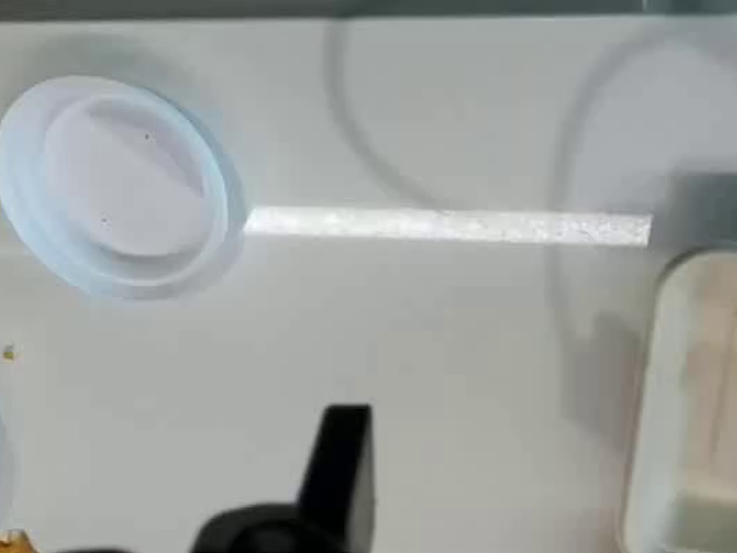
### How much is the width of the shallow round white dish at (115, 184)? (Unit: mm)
98 mm wide.

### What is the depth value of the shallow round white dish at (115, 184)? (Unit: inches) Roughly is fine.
16 in or so.

